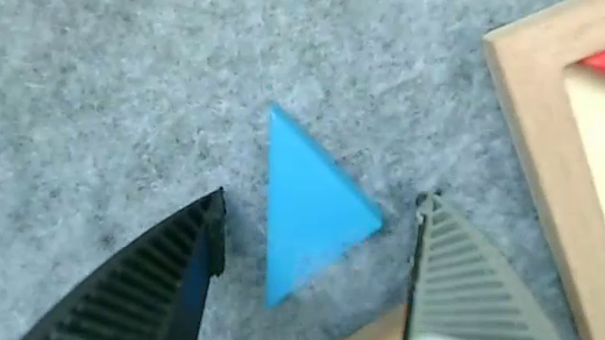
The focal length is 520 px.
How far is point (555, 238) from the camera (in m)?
0.113
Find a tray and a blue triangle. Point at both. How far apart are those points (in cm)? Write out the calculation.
Tray: at (535, 140), depth ~ 10.3 cm
Blue triangle: at (308, 210), depth ~ 11.1 cm
Gap in the image plane ~ 4.6 cm
Depth gap = 11.1 - 10.3 = 0.8 cm
Total distance = sqrt(gap in the image plane**2 + depth gap**2) = sqrt(4.6**2 + 0.8**2) = 4.7 cm
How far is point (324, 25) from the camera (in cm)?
10.8
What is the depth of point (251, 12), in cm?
10.8
